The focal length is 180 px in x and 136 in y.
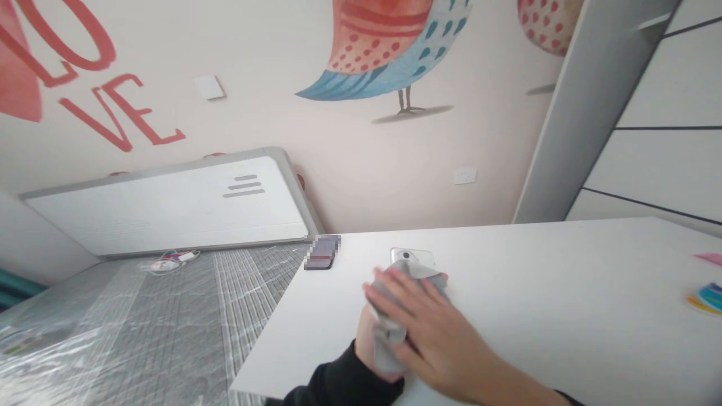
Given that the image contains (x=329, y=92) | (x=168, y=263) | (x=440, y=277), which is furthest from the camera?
(x=168, y=263)

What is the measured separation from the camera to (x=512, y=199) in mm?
917

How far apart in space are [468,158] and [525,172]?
26.6 centimetres

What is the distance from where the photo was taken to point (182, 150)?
753mm

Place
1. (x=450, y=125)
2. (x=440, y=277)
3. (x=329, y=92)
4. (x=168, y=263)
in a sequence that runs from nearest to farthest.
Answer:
(x=440, y=277) < (x=329, y=92) < (x=450, y=125) < (x=168, y=263)

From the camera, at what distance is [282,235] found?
32.84 inches

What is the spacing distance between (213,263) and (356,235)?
80.7 centimetres

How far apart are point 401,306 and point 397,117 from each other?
786mm

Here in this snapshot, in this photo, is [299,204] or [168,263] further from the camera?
[168,263]

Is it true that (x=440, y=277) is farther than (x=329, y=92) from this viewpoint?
No

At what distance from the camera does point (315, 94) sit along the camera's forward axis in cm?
66.0

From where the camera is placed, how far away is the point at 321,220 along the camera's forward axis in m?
0.899

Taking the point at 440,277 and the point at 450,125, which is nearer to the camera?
the point at 440,277

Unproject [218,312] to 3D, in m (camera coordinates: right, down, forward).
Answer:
(-0.473, 0.483, 0.555)

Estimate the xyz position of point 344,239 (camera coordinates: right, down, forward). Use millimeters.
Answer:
(-53, 153, 557)

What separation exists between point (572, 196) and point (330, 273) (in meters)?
0.937

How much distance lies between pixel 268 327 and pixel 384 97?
0.955 m

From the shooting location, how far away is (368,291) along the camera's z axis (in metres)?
0.218

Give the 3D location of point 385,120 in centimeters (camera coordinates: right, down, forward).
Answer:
(9.1, -42.1, 71.0)

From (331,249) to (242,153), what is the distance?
627mm

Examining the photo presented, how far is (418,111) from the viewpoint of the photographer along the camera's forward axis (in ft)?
2.356

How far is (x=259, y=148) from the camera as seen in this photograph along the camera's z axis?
689 millimetres

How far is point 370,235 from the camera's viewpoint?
561 mm
